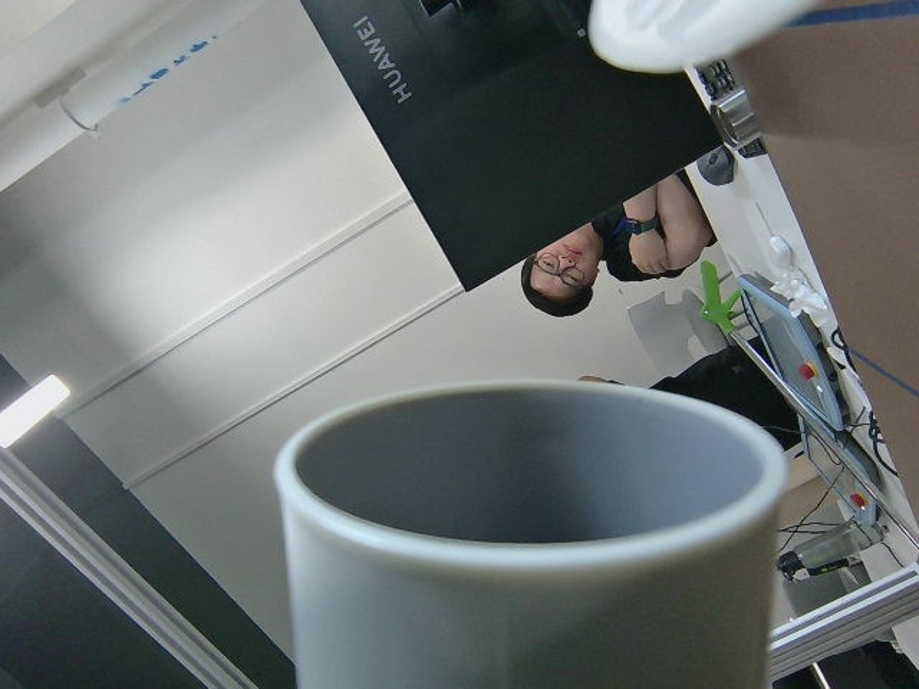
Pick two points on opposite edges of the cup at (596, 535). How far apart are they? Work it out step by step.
Actual span ~ 7.8 cm
Edge pixels: (285, 535), (773, 535)
Span in pixels = 773 - 285 = 488 px
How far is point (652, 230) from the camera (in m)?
1.58
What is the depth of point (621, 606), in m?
0.09
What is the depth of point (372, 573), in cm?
9.2
